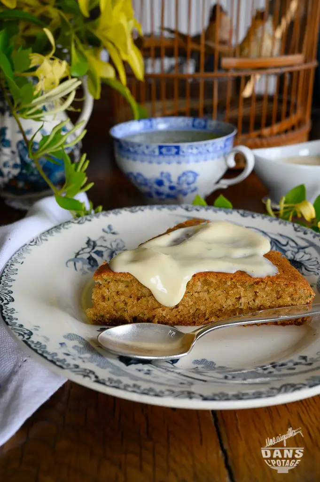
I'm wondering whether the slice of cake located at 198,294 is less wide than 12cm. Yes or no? Yes
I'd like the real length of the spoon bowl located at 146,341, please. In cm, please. Approx. 5.2cm
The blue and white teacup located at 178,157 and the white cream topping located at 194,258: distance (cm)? Approx. 14.0cm
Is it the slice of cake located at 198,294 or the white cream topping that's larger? The slice of cake
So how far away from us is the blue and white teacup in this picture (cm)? Approx. 51.9cm
